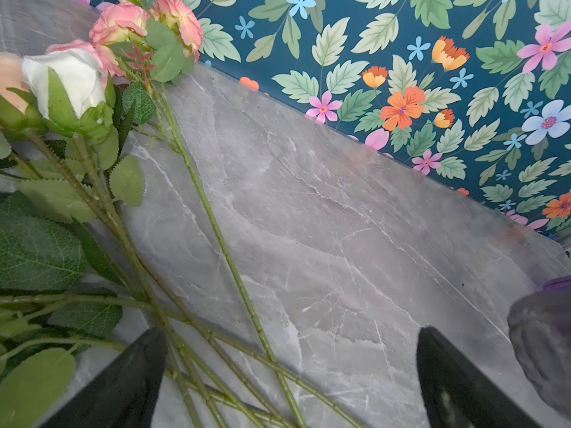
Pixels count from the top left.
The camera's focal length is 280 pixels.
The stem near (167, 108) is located 0.27 metres from the end effector's fingertips.
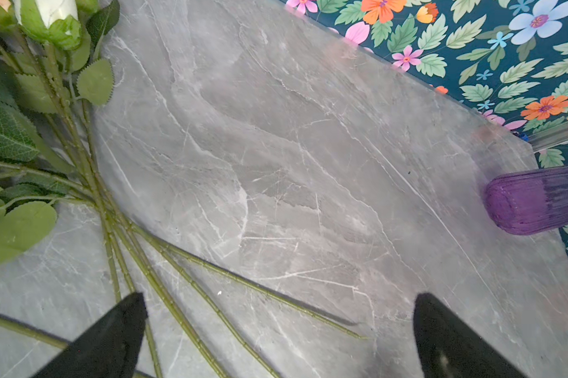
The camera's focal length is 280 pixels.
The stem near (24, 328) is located 0.23 metres from the end effector's fingertips.
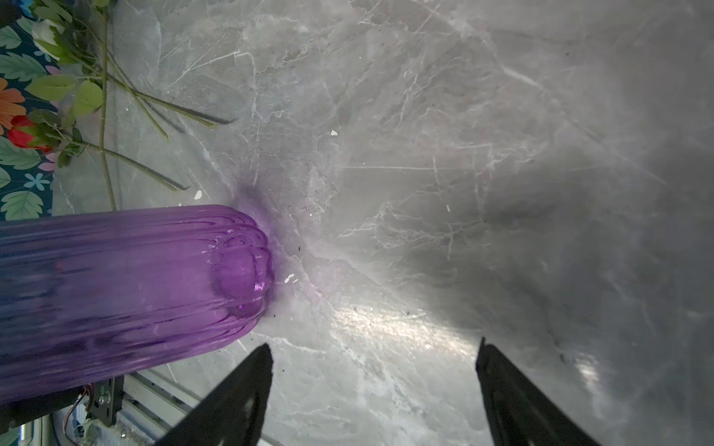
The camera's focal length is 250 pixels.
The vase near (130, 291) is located 0.15 metres from the end effector's fingertips.
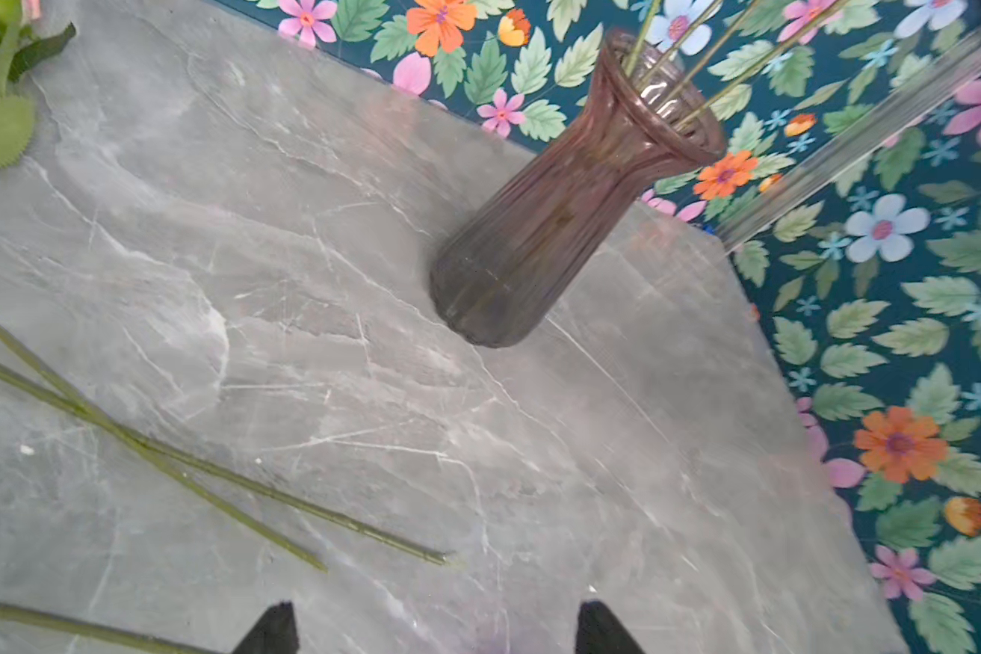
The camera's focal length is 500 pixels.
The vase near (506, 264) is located 0.30 metres from the end effector's fingertips.
